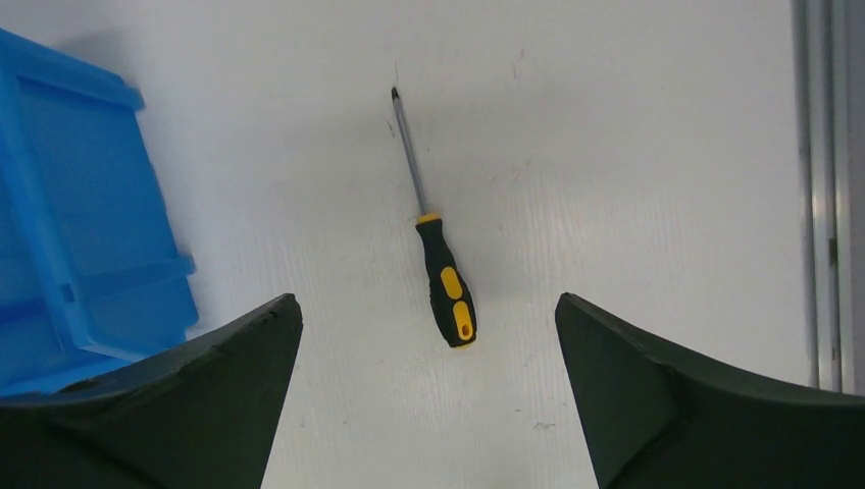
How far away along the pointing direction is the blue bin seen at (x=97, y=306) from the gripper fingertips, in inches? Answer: About 2.3 inches, forward only.
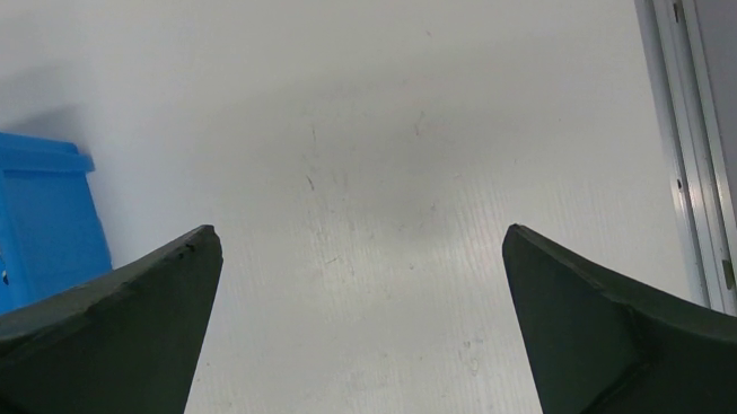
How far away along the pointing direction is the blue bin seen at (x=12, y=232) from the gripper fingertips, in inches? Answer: About 3.9 inches, forward only.
